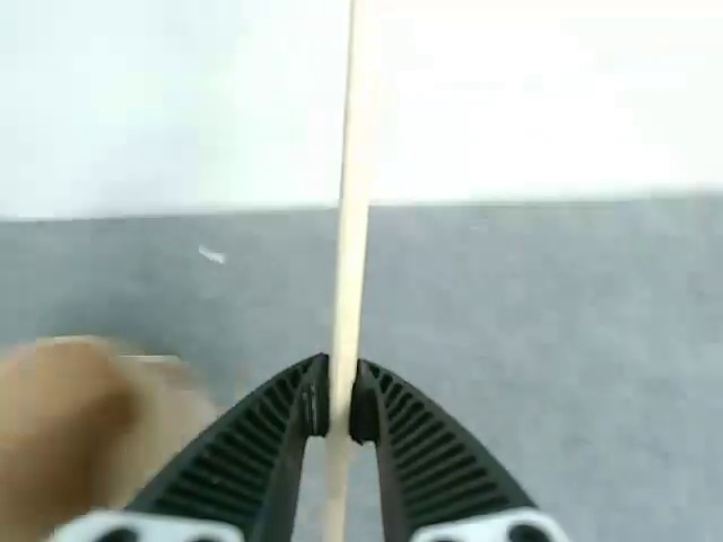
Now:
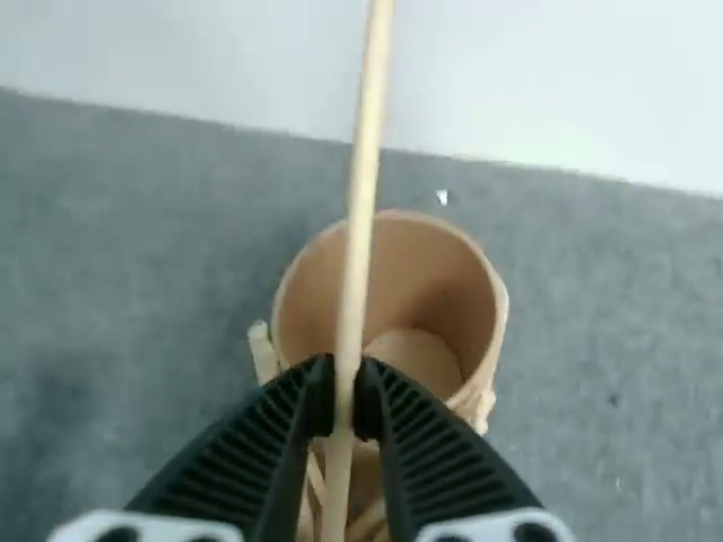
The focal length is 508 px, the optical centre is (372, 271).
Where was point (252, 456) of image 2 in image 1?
on the gripper
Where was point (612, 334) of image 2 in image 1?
[381, 350]
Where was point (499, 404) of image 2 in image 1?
hidden
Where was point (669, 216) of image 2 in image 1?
[412, 227]
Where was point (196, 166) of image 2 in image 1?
out of view
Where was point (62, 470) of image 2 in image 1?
out of view
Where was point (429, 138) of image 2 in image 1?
[190, 200]
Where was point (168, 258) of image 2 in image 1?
out of view
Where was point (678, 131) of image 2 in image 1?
[396, 154]
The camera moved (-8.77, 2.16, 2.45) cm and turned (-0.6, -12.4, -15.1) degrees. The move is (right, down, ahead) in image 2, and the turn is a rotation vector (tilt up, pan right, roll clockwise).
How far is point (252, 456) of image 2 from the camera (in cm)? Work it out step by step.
In image 1: it moves with the camera, so can't triangulate
Estimated depth: about 9.2 cm
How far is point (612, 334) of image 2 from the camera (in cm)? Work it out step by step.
In image 1: (381, 350)
Lens distortion: small
Corrected for the turn = (381, 350) rotated by (0.6, 12.4, 15.1) degrees = (471, 361)
Disparity in x = 471 - 612 = -141 px
Pixels from centre = 471 - 372 = 99 px
Depth = (focal length * move right - pixels from centre * move ahead) / disparity = (508 * (-8.77) - 99 * 2.45) / (-141) = (-4455.16 - 242.55) / (-141) = -4697.71 / (-141) = 33.3 cm
